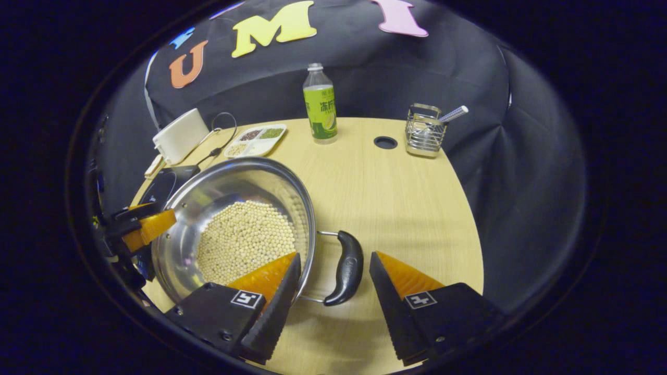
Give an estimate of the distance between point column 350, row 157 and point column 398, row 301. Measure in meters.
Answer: around 0.311 m
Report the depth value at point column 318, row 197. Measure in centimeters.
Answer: around 27.7 cm
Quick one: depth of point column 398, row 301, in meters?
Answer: around 0.069 m
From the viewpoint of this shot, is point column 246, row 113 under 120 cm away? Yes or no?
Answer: yes
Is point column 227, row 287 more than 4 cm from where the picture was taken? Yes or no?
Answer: yes
